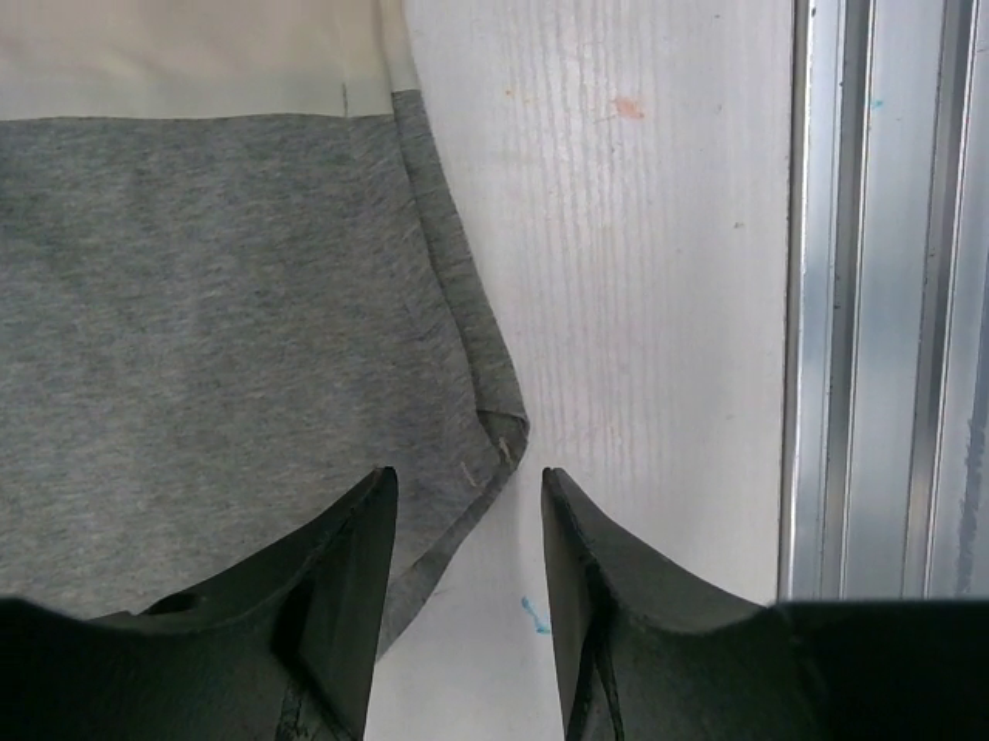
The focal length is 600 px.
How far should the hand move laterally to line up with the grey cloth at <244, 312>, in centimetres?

I'd say 6.5 centimetres to the left.

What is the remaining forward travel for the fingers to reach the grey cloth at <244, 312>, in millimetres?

Roughly 47 millimetres ahead of the tips.

